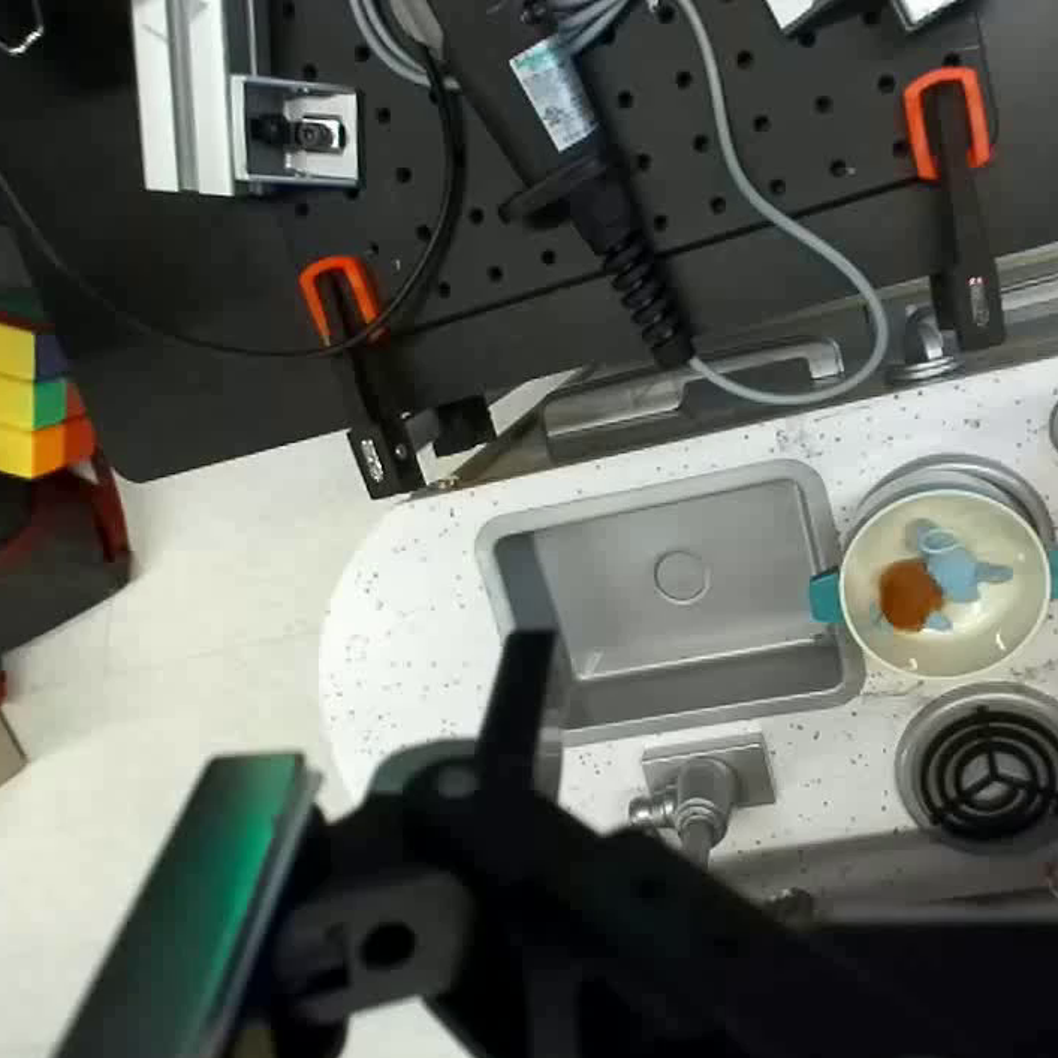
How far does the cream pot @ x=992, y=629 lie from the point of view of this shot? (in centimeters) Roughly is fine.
69 cm
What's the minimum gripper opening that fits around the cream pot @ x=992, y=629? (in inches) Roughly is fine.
5 in
